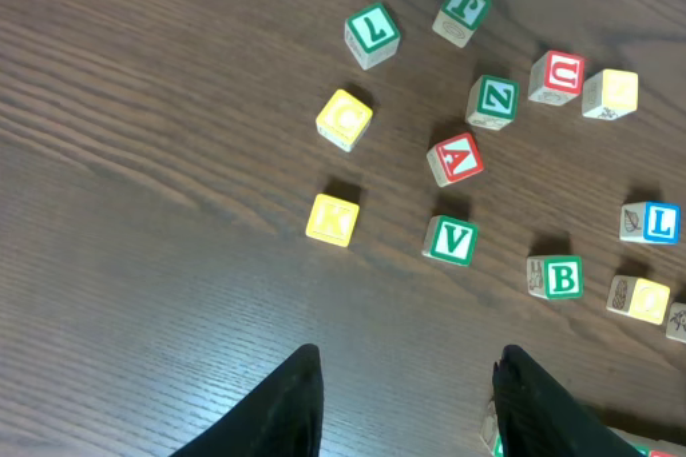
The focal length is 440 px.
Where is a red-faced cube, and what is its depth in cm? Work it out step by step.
Pixel: (555, 84)
Edge pixels: (530, 73), (582, 83)
Size in pixels = √((582 - 530)² + (83 - 73)²) = 53 px
Physical size ≈ 4.0 cm
Distance from the camera = focal length · physical size / size in pixels = 440 · 4.0 / 53 = 33.2 cm
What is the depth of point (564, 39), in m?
0.364
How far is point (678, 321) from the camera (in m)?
0.352
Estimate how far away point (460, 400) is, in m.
0.335
